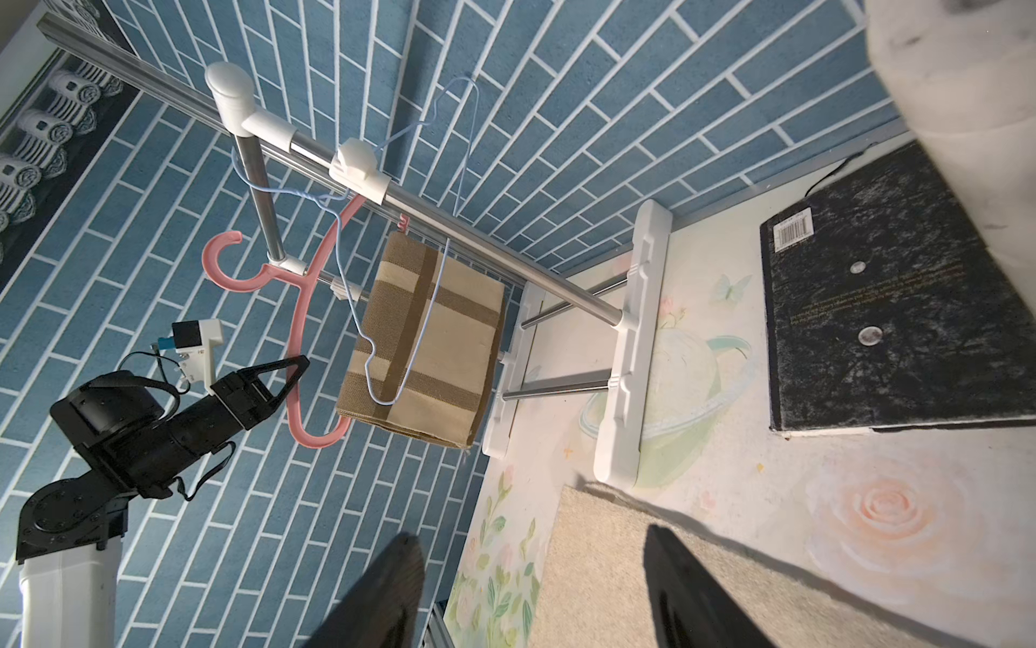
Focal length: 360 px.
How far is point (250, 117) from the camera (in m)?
0.304
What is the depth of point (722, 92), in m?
0.378
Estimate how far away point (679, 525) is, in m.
0.366
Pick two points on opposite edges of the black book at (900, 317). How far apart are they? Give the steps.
Physical size ~ 22.1 cm
Opposite edges: (891, 153), (906, 427)
Size in the image = sqrt((906 - 891)**2 + (427 - 153)**2) = 274 px
